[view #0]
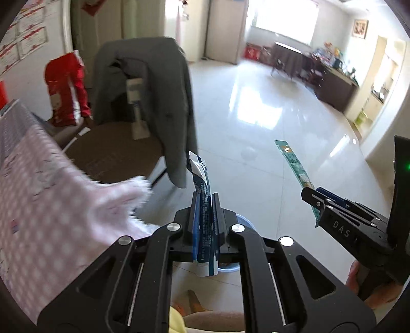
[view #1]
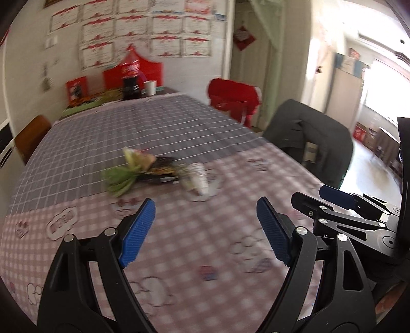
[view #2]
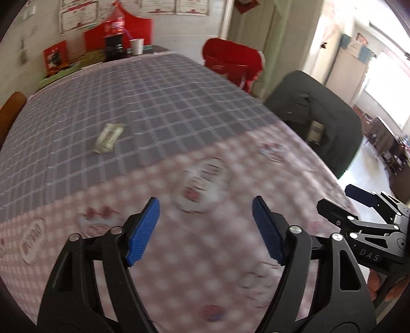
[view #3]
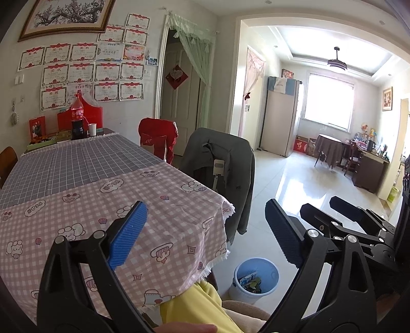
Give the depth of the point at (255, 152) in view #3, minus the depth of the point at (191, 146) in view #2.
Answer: 3136 millimeters
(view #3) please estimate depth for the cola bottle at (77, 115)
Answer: About 824 millimeters
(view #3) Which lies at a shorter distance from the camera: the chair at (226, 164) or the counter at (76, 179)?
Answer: The counter
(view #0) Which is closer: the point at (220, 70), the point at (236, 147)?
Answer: The point at (236, 147)
